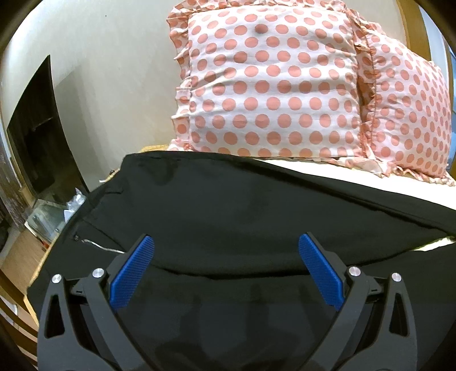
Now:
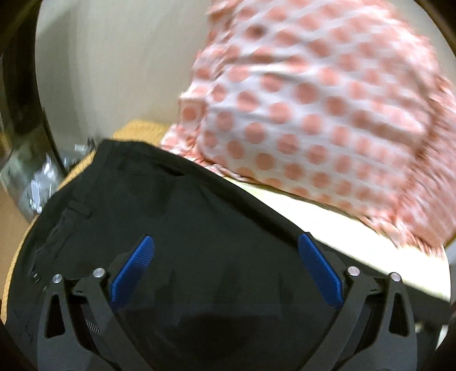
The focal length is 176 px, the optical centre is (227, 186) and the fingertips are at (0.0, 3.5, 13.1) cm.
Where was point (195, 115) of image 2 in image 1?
[186, 127]
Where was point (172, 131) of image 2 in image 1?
[172, 143]
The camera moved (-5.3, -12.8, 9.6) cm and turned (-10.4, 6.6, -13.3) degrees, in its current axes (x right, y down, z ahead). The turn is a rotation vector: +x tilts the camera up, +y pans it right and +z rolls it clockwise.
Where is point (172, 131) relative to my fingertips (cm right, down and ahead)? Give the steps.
In image 1: (172, 143)
Lens distortion: small
Corrected for the turn = (172, 143) rotated by (10.4, -6.6, 13.3) degrees = (161, 89)
Disparity in y = 89 − 131 = -42 px
Pixels from centre = 89 − 186 = -97 px
Depth = (focal length × move down − pixels from centre × move ahead) ÷ disparity = (176 × (-12.8) − (-97) × 9.6) ÷ (-42) = (-2252.8 − (-931.2)) ÷ (-42) = -1321.6 ÷ (-42) = 31.5 cm
Right of the camera ≈ -10.6 cm
Down from the camera ≈ -10.5 cm
Offset = (right, down, depth) − fingertips = (-10.6, -10.5, 31.5) − (0.0, 3.5, 13.1) = (-10.6, -14.0, 18.4) cm
Would closing now pinch that exact spot? no
